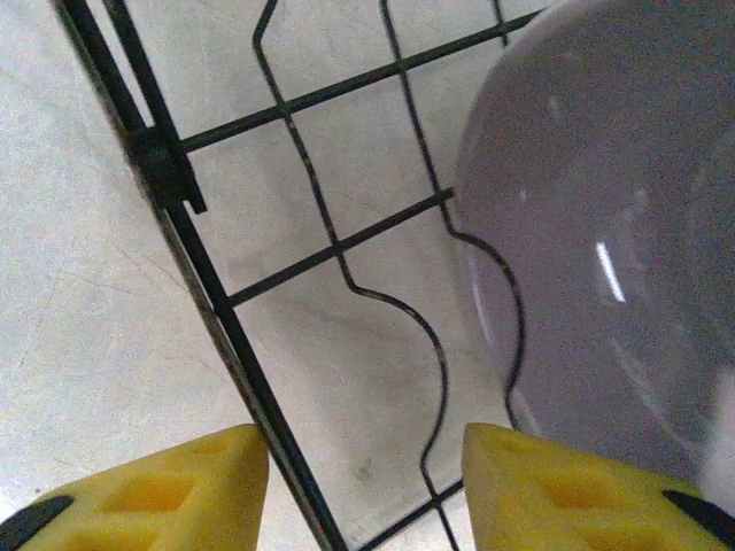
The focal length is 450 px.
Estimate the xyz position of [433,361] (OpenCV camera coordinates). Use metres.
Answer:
(0.026, 0.031, 0.165)

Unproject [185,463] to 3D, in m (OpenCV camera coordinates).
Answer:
(-0.029, 0.030, 0.073)

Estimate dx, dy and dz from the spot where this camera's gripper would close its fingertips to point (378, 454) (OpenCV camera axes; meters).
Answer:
(0.005, 0.028, 0.068)

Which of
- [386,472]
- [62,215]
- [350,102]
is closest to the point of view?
[62,215]

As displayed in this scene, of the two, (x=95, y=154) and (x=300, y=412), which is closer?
(x=95, y=154)

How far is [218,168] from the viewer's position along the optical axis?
127 mm

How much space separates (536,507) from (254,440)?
49 millimetres

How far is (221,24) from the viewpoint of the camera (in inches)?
4.81

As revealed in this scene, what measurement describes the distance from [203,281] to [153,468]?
0.208ft

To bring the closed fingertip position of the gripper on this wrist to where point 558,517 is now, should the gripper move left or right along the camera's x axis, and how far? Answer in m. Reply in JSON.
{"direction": "right", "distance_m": 0.025}

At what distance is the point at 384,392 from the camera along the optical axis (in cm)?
15.9

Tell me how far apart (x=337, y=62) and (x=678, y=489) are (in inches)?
5.13

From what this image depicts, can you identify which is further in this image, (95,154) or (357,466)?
(357,466)

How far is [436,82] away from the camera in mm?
149

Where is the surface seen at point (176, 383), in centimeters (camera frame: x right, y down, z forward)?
(-5.4, 3.1, 13.1)

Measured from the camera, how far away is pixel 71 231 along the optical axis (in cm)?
11.6

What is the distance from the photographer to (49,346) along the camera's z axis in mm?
118

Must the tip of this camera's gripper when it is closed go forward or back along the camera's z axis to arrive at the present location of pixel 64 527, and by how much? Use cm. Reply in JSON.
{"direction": "back", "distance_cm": 3.6}

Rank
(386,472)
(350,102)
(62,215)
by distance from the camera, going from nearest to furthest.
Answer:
1. (62,215)
2. (350,102)
3. (386,472)

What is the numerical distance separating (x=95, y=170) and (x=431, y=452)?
145mm

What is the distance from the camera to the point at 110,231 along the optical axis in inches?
4.69

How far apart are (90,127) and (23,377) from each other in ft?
0.220

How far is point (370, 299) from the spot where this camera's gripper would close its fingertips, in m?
0.065

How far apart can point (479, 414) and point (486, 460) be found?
0.104 meters

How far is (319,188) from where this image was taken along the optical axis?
13.9cm

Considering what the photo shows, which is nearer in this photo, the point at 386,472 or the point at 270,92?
the point at 270,92

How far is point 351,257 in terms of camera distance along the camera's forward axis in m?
0.147
